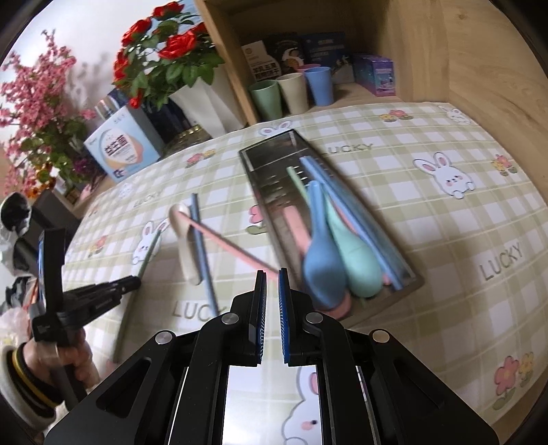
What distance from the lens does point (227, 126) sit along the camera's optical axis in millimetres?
492

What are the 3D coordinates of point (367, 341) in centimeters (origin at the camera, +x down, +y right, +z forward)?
(4.3, 3.7, 6.6)

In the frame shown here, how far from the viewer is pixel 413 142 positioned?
27.1 centimetres

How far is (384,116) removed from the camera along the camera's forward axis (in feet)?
1.125

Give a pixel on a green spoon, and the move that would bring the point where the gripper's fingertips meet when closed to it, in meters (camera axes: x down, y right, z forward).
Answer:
[356,264], offset (-0.006, 0.072, 0.037)

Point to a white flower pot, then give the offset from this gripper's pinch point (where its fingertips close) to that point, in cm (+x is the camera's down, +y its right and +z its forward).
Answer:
(206, 99), offset (-33.3, -15.0, 28.2)

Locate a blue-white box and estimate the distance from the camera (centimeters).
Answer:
(127, 151), 57.9 centimeters

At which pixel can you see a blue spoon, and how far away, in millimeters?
(320, 253), 180 millimeters

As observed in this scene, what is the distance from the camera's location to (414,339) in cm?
12.8

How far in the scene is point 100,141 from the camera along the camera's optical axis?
1.727 feet

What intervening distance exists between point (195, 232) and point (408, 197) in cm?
28.2

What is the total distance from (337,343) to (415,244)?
0.170 meters

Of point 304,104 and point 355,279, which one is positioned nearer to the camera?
point 355,279

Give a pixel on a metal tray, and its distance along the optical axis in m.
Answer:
(267, 164), 0.334 m

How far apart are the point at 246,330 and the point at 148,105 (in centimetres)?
81.6

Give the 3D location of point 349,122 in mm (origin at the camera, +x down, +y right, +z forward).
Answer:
(-204, 154, 356)

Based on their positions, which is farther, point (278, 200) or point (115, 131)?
point (115, 131)

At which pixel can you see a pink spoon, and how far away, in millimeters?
(295, 219), 225 millimeters

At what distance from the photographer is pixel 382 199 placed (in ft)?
0.740

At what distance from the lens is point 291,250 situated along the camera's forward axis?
0.202m

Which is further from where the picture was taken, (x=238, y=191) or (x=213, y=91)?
(x=213, y=91)

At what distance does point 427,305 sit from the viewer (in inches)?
5.50

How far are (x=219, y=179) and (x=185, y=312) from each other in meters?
0.227
